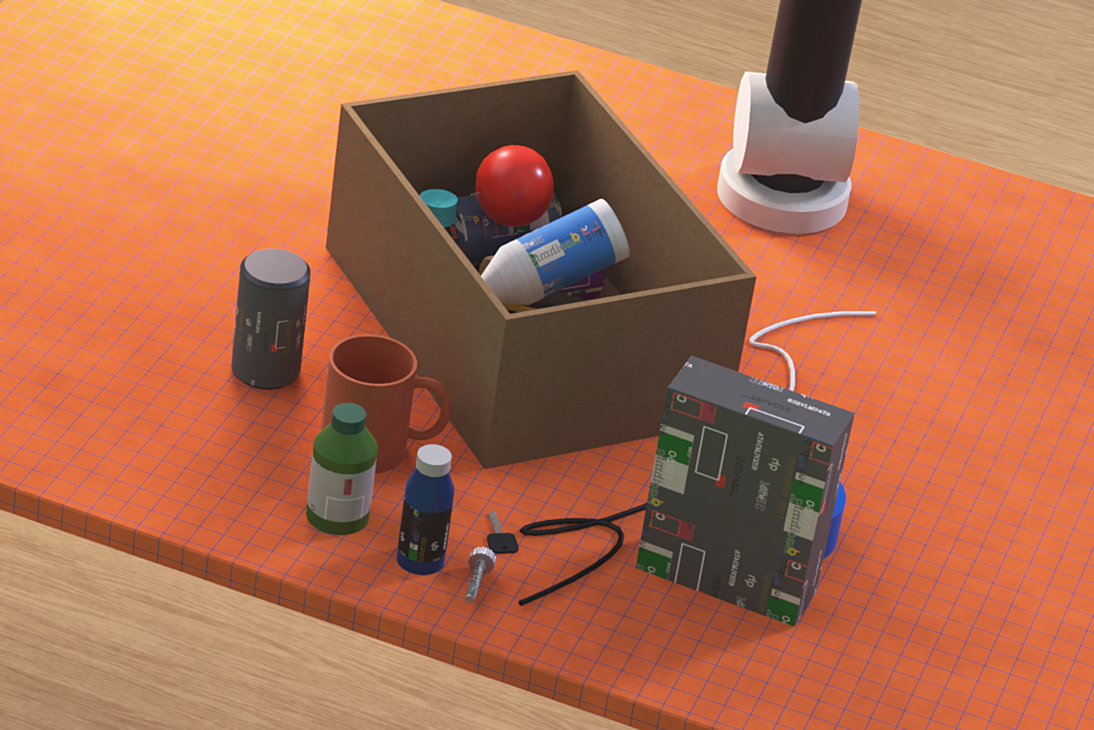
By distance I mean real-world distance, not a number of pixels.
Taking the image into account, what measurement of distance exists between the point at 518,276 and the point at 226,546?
388 millimetres

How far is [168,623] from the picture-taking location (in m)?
4.530

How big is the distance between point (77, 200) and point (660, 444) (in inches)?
30.27

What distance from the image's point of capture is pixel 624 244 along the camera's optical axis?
11.078 feet

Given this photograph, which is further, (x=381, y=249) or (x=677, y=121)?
(x=677, y=121)

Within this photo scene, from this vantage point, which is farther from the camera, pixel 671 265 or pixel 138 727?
pixel 138 727

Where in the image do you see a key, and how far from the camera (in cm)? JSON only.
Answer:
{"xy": [501, 538], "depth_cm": 324.9}

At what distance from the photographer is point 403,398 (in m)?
3.276

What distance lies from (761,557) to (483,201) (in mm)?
543

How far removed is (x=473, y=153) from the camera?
3.608 metres

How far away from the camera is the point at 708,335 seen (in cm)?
336.5

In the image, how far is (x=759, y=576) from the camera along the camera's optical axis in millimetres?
3190

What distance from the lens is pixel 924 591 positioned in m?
3.268

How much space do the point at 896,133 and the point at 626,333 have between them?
2491 mm

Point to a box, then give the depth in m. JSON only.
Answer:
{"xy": [743, 490], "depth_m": 3.149}

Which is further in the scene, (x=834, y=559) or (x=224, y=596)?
(x=224, y=596)

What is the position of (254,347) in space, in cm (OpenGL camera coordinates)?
(-27.4, 1.6, -336.5)

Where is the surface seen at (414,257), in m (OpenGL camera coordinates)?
(-0.125, 0.102, -3.403)

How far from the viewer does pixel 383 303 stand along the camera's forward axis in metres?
3.491
